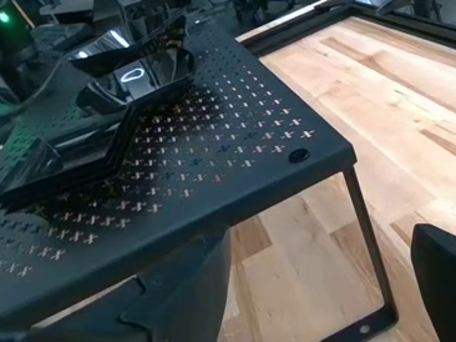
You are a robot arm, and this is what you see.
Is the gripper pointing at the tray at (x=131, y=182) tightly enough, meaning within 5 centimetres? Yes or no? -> No.
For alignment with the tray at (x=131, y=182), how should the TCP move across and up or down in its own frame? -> 9.2 centimetres to the left; 2.4 centimetres down.
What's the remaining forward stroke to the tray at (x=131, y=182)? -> 9.7 centimetres.
